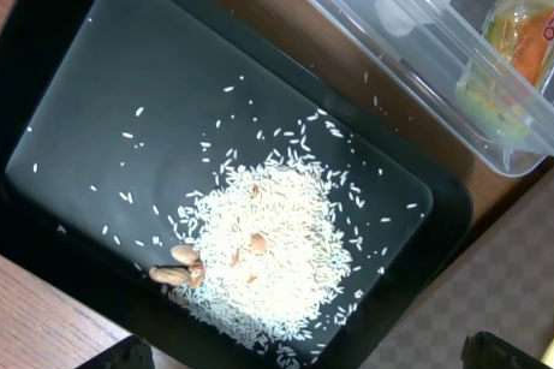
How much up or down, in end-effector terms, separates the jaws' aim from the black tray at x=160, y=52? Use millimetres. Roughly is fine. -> up: 58
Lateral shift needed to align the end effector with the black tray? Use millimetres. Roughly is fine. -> left: 89
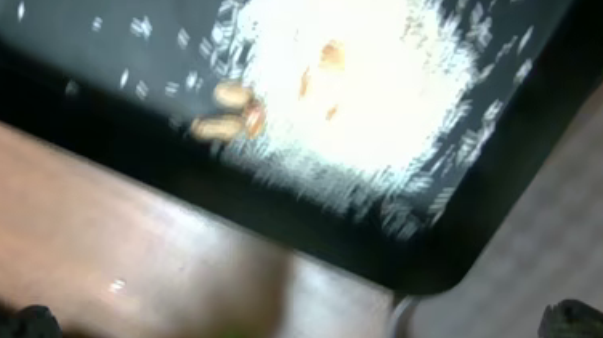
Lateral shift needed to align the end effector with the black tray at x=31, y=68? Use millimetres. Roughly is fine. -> left: 135
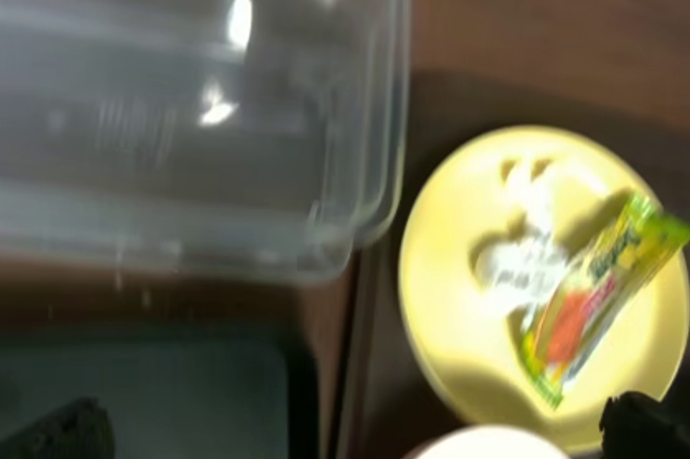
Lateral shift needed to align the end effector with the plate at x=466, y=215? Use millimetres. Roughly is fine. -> right: 67
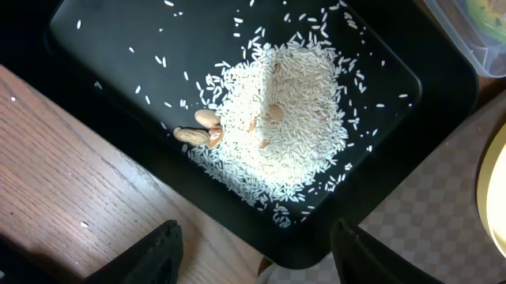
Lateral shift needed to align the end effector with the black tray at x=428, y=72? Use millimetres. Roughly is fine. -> right: 129
